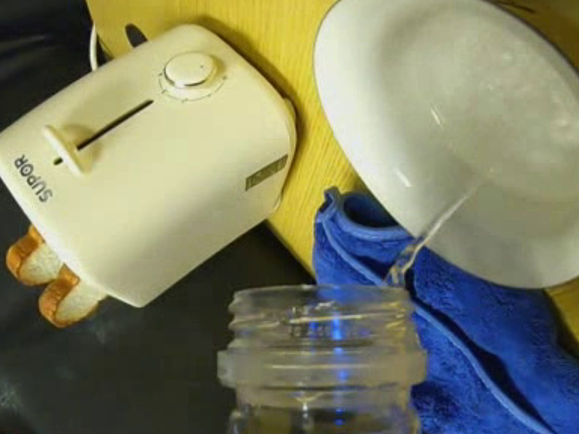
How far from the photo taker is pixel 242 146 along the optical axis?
10.39 inches

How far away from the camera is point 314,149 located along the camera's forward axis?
300 mm

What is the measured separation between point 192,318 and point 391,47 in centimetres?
36.0

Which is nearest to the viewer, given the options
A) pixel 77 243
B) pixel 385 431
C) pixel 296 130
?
pixel 385 431

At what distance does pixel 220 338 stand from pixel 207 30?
29.8 centimetres

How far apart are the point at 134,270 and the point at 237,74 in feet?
0.455

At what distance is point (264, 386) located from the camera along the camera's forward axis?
0.083 meters

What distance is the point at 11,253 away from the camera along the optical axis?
11.60 inches

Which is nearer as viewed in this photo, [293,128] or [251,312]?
[251,312]

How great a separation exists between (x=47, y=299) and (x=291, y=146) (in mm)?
187

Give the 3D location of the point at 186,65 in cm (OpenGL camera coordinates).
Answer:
(-5.7, 10.0, -25.7)

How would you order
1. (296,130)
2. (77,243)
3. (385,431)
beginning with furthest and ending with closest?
(296,130) → (77,243) → (385,431)

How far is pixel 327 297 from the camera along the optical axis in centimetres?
9.0

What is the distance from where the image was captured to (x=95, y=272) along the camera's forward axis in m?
0.236

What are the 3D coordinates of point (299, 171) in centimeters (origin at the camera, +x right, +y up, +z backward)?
(0.6, 3.7, -33.6)

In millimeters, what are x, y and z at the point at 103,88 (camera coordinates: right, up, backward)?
(-103, 88, -251)

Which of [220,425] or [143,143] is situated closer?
[143,143]

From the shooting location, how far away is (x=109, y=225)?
23.7 cm

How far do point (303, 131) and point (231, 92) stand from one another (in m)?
0.056

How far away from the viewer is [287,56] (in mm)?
259

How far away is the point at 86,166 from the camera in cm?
23.4

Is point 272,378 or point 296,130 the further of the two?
point 296,130
